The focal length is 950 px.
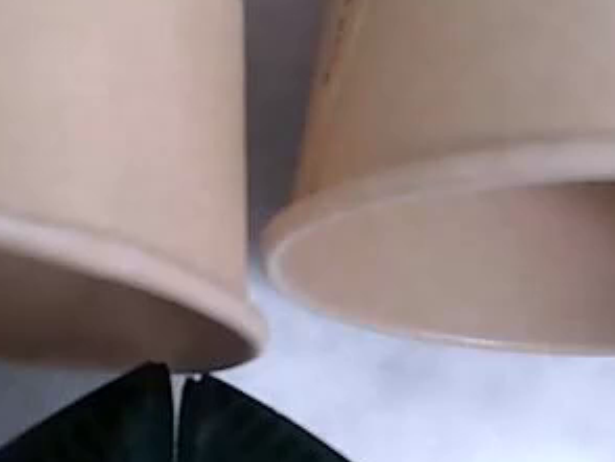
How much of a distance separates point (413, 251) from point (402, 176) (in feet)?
0.186

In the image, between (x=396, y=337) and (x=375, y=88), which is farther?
(x=396, y=337)

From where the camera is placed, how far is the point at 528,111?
0.083 m

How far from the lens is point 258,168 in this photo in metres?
0.147

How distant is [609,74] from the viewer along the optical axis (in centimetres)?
8.1

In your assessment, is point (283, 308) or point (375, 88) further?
point (283, 308)

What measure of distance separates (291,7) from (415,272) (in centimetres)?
4.6

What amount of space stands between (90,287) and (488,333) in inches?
2.31

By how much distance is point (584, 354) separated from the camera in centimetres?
14.3

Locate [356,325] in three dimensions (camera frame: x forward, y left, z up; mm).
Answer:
(136, -7, -13)

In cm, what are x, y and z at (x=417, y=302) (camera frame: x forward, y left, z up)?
(14.1, -1.6, -1.0)

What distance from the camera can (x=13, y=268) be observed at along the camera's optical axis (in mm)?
137

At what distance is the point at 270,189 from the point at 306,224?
0.049 meters

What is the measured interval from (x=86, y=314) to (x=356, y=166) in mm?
62

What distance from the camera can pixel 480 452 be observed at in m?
0.145

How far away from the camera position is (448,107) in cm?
8.7

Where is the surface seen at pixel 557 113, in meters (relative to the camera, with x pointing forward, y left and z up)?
(0.081, -0.020, 0.010)

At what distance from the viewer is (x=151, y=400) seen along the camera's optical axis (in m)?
0.123

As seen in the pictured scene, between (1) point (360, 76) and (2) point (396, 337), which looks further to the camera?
(2) point (396, 337)

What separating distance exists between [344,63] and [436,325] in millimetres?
51

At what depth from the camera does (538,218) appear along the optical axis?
0.492 ft
